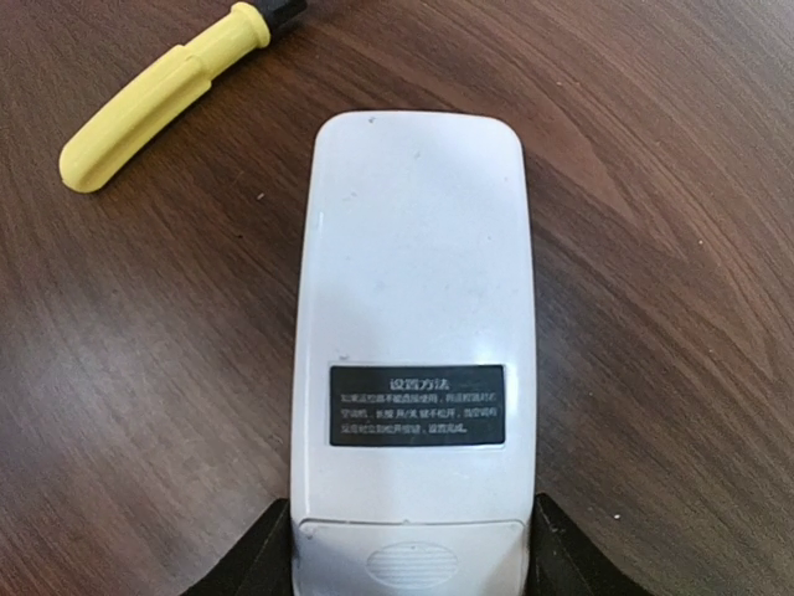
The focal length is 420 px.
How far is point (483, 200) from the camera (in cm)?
9.6
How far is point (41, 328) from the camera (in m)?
0.098
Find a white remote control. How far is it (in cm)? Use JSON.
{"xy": [416, 323], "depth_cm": 8.8}
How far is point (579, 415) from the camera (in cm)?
10.5
